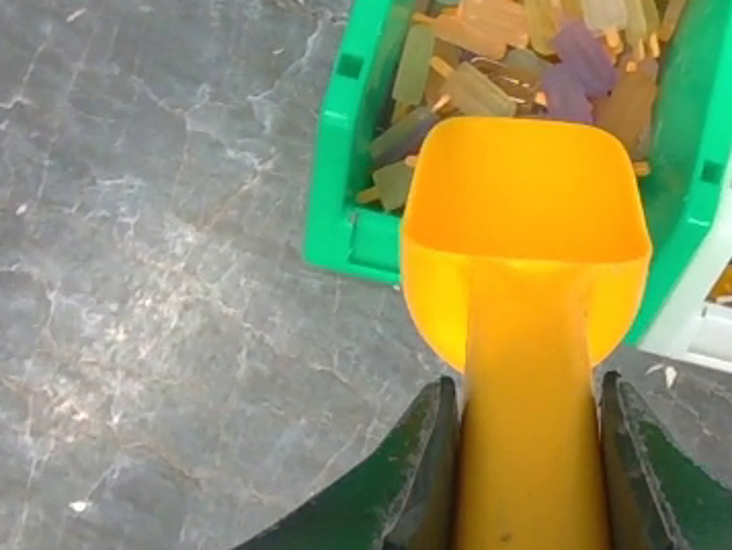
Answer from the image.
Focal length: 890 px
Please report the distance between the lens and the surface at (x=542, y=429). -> 131 millimetres or so.
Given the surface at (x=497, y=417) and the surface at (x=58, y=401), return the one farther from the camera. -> My answer is the surface at (x=58, y=401).
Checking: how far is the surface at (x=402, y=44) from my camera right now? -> Around 313 millimetres.
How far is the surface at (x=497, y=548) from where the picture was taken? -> The camera is 116 millimetres from the surface at (x=497, y=548).
